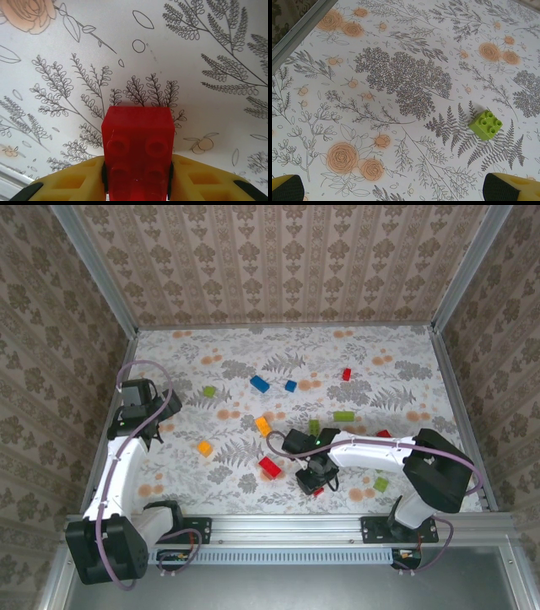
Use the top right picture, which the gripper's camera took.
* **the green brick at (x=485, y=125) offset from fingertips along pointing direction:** 0.158 meters
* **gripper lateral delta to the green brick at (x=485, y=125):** 0.133 meters to the right
